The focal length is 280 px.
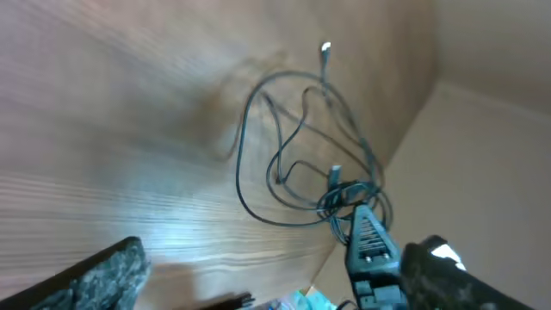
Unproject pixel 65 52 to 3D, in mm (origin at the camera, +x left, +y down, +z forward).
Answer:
(150, -73, 196)

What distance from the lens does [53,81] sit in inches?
7.85

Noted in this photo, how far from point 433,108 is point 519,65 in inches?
10.74

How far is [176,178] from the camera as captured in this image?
1.053ft

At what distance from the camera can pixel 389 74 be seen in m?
0.581

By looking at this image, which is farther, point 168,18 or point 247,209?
point 247,209

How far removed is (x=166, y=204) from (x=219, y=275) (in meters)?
0.225

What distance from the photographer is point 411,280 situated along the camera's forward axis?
0.088 metres

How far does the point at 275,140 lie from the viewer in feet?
1.367

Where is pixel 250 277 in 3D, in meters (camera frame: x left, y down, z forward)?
(0.053, 0.255, 0.584)

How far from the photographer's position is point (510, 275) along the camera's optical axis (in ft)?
2.338

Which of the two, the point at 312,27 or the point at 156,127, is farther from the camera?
the point at 312,27

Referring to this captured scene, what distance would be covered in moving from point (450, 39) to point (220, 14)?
62.0cm

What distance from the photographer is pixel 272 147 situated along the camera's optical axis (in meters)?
0.420

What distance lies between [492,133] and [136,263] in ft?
3.211

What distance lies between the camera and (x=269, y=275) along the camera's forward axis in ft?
2.120

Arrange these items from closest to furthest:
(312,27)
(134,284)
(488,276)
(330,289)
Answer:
(134,284)
(312,27)
(488,276)
(330,289)
